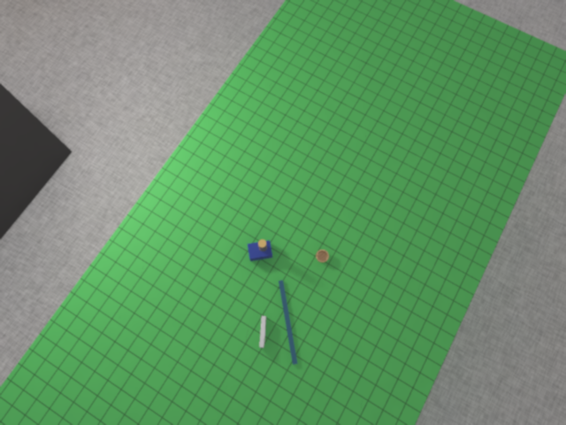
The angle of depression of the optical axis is 72 degrees.
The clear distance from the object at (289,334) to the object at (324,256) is 10.7 cm.
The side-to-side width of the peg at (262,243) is 2.1 cm.
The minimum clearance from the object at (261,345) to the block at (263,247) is 15.0 cm.
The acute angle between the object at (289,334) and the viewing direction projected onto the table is 11 degrees.
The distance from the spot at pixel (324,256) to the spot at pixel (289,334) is 22.6 cm.
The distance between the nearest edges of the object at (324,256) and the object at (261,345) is 20.2 cm.
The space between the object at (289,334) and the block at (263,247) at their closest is 6.6 cm.
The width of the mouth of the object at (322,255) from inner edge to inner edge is 2.9 cm.
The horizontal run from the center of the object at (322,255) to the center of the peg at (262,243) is 16.1 cm.
